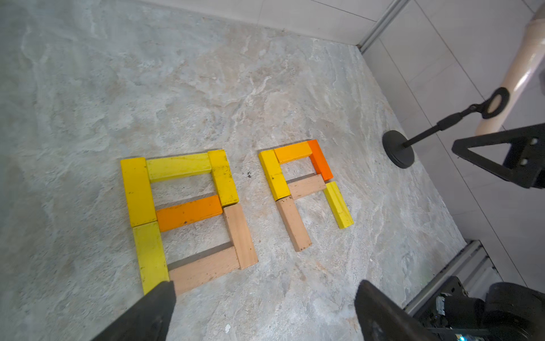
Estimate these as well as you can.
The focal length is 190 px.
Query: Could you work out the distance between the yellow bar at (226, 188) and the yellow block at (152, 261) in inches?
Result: 5.1 inches
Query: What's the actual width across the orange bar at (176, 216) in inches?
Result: 1.1 inches
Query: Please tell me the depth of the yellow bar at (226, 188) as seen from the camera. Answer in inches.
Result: 11.9 inches
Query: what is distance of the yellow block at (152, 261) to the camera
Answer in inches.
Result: 9.2 inches
